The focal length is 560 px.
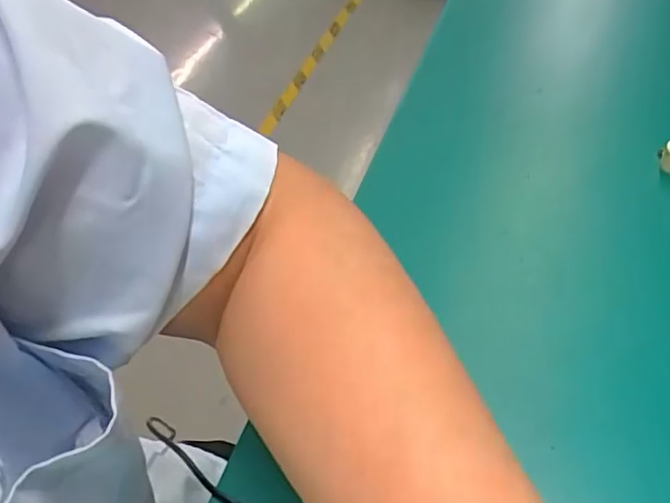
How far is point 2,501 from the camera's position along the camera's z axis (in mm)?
166

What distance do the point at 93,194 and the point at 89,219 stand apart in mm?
10

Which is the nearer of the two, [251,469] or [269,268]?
[269,268]

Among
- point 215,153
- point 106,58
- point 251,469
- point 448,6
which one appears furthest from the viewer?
point 448,6

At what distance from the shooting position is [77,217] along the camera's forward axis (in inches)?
6.87

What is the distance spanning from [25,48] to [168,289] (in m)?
0.084

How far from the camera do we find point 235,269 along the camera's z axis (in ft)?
0.725

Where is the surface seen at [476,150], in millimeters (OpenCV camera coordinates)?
(263, -187, 1042)

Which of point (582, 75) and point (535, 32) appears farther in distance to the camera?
point (582, 75)

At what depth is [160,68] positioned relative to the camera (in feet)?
0.656

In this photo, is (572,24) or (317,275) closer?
(317,275)

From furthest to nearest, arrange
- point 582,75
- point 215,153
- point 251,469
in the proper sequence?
point 582,75 > point 251,469 > point 215,153

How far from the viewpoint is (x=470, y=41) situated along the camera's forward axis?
77.1 centimetres

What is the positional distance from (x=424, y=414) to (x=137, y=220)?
11.2 centimetres

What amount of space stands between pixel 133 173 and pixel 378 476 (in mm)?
121

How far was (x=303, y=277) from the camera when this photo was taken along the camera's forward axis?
0.707ft

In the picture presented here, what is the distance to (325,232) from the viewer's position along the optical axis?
21.9 cm

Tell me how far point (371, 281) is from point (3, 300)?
126 mm

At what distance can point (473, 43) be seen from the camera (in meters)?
0.778

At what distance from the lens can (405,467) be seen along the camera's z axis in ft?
0.582

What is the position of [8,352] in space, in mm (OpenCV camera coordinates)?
(-113, 35, 198)

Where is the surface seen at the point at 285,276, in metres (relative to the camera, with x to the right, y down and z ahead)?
(-0.019, 0.010, 0.218)
